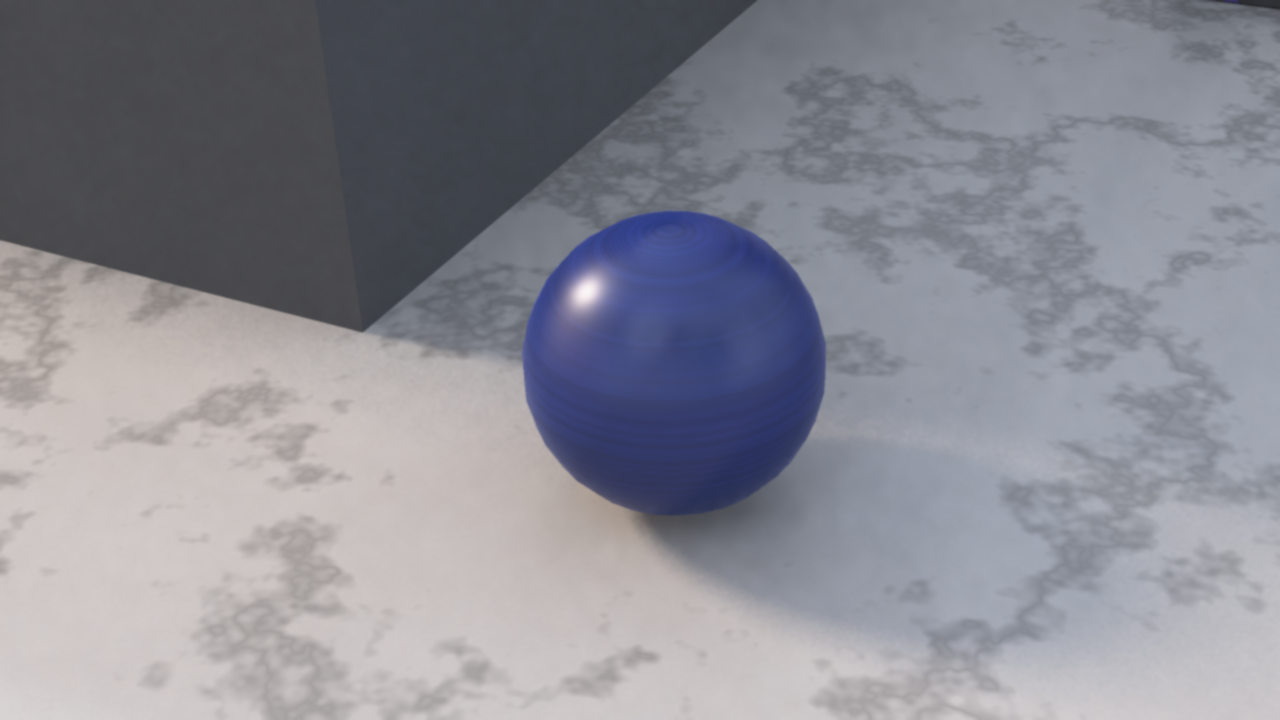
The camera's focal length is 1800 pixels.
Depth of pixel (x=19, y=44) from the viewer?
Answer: around 310 millimetres
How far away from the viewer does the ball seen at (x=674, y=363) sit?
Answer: around 233 millimetres
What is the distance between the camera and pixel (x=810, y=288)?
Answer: around 313 millimetres
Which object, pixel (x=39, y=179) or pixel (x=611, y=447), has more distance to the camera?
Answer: pixel (x=39, y=179)
